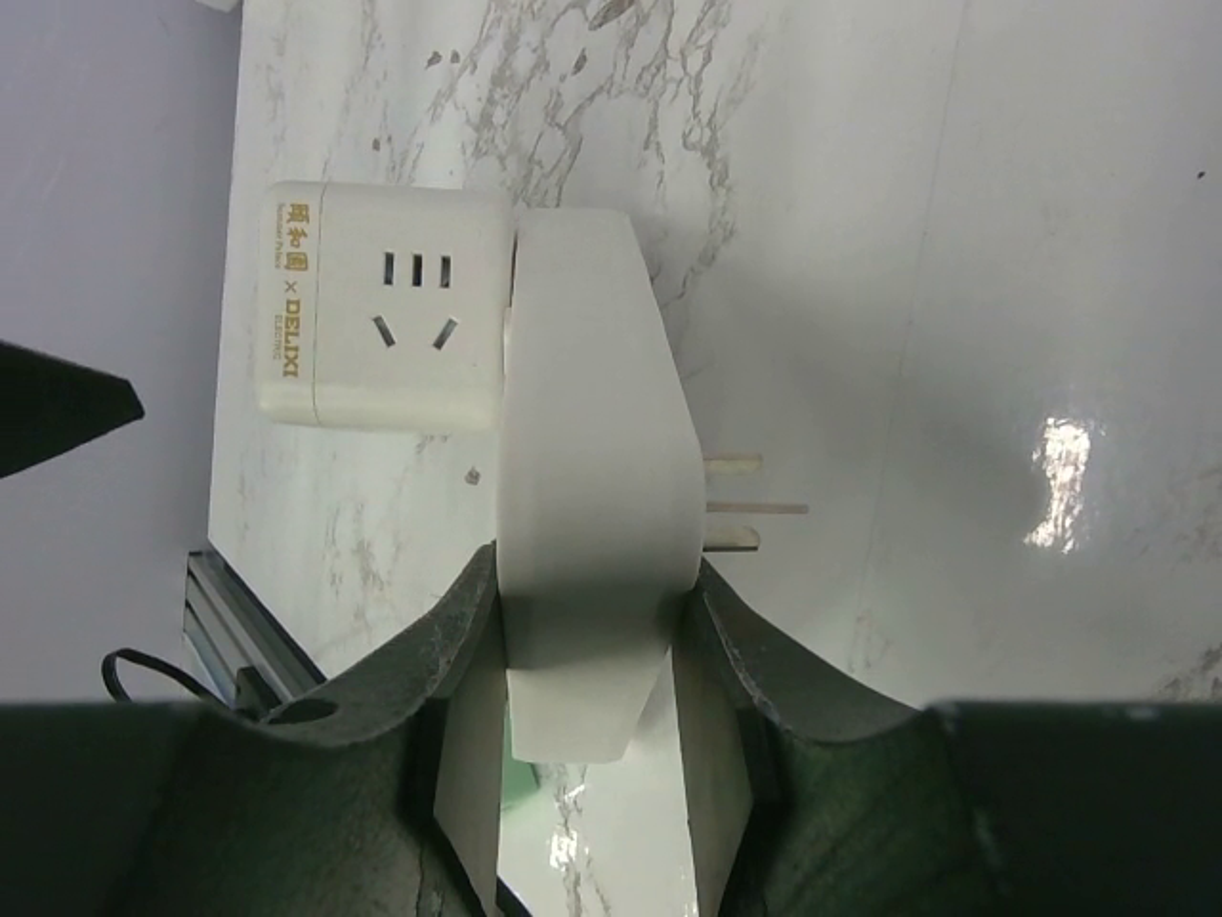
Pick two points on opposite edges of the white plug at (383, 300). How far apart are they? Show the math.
Physical span: about 5.4 cm
Opposite edges: (377, 426), (390, 188)
Span in pixels = sqrt((390 - 377)^2 + (426 - 188)^2) = 238 px
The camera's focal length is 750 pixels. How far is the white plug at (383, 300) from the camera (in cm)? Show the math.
Distance = focal length * physical span / span in pixels = 750 * 5.4 / 238 = 17.0 cm
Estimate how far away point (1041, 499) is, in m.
0.13
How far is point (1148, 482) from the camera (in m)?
0.12
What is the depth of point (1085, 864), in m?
0.03
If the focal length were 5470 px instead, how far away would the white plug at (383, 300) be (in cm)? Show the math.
Distance = focal length * physical span / span in pixels = 5470 * 5.4 / 238 = 124.1 cm
